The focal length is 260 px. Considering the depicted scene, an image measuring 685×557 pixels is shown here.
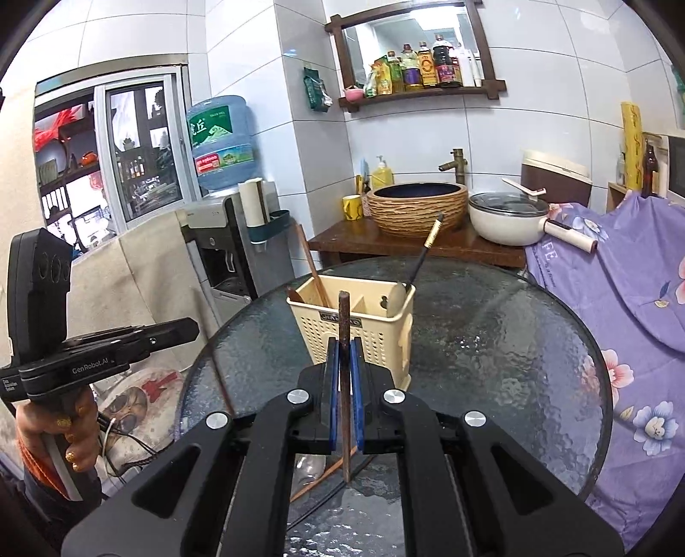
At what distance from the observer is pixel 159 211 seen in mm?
958

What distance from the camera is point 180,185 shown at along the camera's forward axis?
1.011m

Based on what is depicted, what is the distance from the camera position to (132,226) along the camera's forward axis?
0.841 meters

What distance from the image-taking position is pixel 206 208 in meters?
0.900

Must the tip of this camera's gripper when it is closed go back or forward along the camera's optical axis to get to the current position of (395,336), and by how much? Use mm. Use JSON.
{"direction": "forward", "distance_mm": 136}

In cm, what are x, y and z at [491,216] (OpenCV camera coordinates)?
(43.4, -17.4, 66.6)

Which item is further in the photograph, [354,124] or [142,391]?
[354,124]

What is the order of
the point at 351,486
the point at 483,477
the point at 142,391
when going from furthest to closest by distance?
the point at 142,391 → the point at 351,486 → the point at 483,477

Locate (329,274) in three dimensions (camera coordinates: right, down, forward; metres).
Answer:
(-0.038, -0.007, 0.741)

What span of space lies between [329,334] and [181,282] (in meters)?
1.040

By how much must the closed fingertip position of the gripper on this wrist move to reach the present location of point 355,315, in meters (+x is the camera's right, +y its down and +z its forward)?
(0.012, 0.005, 0.142)

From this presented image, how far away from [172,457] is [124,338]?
4.45 inches

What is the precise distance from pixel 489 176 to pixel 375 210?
0.570m

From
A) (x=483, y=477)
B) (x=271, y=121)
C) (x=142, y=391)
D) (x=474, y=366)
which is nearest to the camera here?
(x=483, y=477)

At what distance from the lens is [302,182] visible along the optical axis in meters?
0.991

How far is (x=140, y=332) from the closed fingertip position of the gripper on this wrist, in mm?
136

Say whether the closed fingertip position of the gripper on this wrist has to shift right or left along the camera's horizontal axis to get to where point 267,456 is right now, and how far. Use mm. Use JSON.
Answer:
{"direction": "left", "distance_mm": 19}

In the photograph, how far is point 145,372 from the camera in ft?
1.883

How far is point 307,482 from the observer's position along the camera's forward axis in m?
0.234

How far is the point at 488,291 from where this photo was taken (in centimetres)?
52.9

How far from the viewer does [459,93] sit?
81.9 centimetres

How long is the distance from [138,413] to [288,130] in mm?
1063

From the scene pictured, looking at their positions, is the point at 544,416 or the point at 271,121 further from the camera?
the point at 271,121

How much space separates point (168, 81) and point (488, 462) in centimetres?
149.3

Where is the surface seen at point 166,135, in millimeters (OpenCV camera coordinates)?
(-835, -667, 908)

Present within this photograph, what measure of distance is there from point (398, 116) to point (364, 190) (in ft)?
1.307
